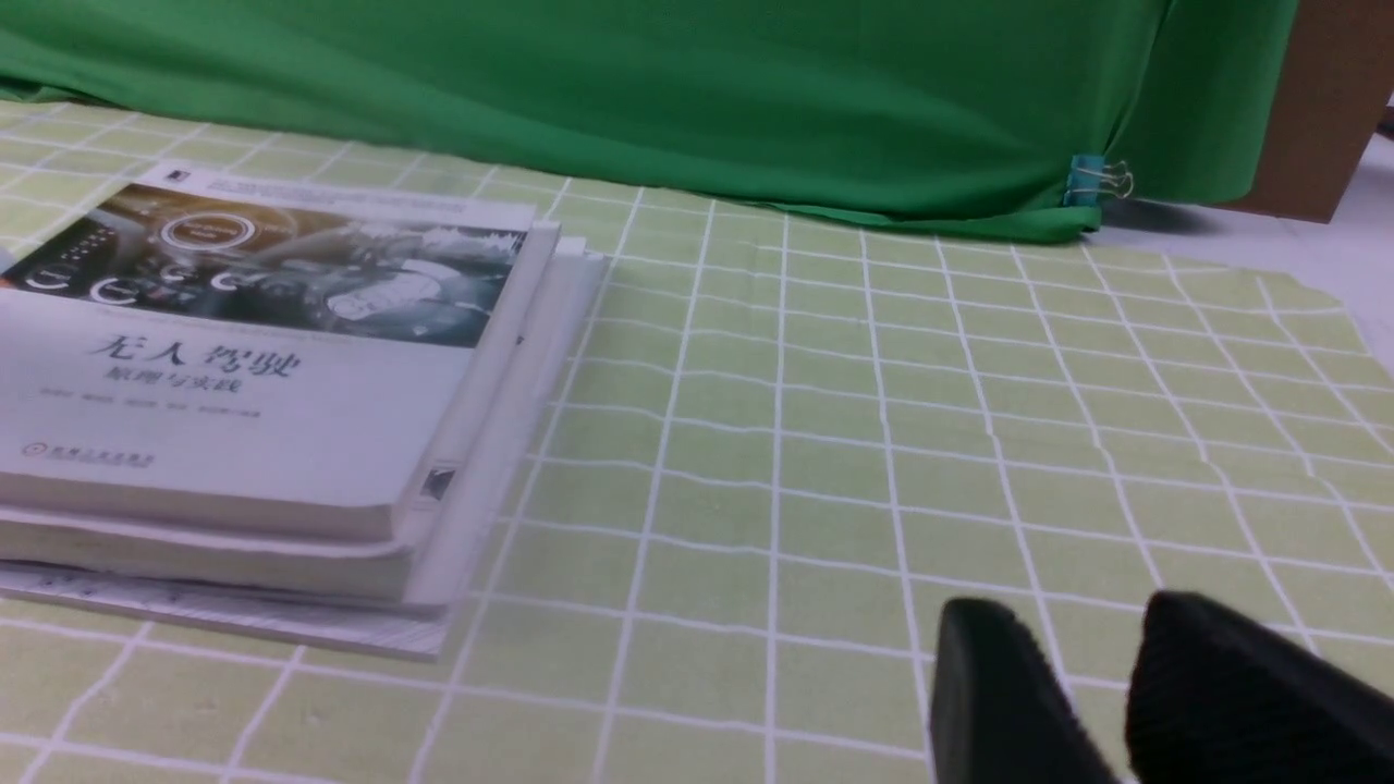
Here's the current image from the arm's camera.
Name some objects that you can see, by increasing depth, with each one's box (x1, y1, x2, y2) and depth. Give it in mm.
1. white paperback book: [0, 237, 606, 660], 345 mm
2. white paperback book: [0, 164, 560, 547], 371 mm
3. green cloth: [0, 0, 1296, 242], 610 mm
4. blue binder clip: [1063, 155, 1134, 207], 619 mm
5. brown cardboard box: [1222, 0, 1394, 223], 637 mm

